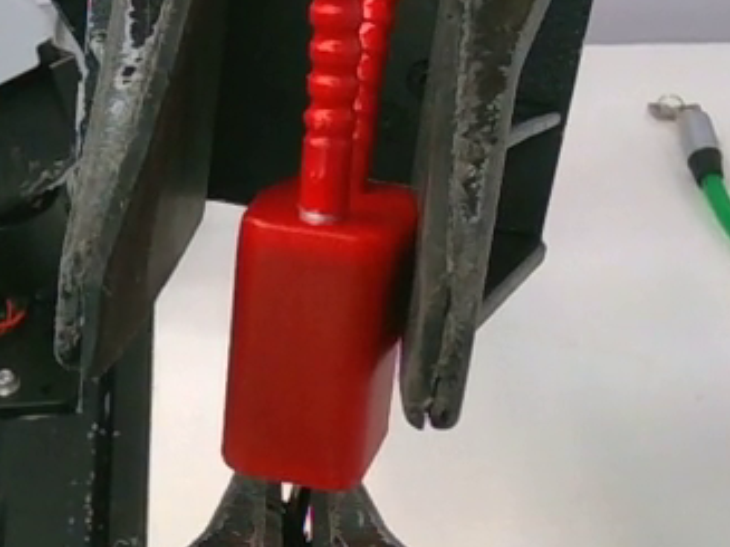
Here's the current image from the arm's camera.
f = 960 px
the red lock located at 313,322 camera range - 10 centimetres
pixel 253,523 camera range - 11 centimetres
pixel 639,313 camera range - 56 centimetres
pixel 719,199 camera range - 63 centimetres
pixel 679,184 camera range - 65 centimetres
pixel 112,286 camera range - 10 centimetres
